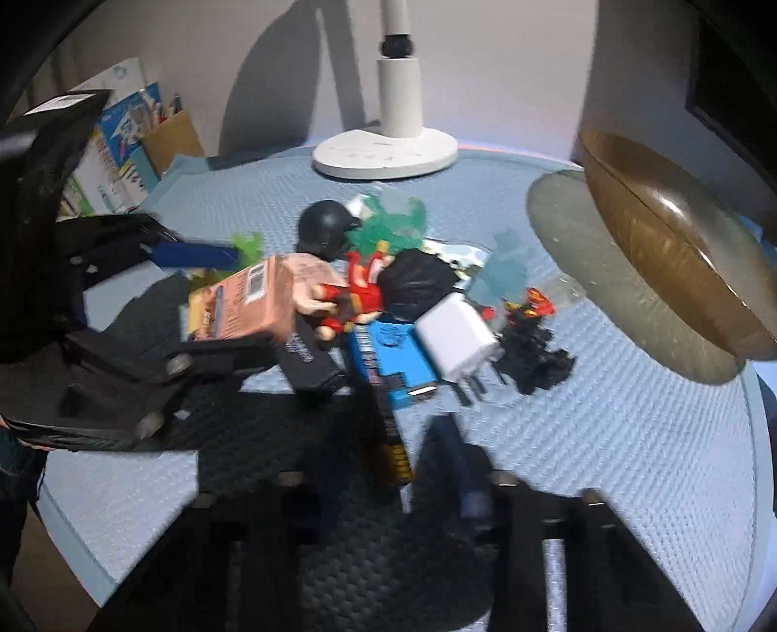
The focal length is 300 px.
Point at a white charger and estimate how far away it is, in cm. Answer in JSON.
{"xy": [457, 341], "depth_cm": 12.0}
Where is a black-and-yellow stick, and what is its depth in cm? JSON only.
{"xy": [389, 433], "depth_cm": 10.5}
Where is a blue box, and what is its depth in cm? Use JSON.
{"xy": [398, 355], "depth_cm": 13.3}
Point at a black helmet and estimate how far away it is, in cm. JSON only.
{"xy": [326, 229], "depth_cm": 16.7}
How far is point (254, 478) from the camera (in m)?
0.118
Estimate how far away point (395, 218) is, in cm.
15.6
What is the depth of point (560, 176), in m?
0.245
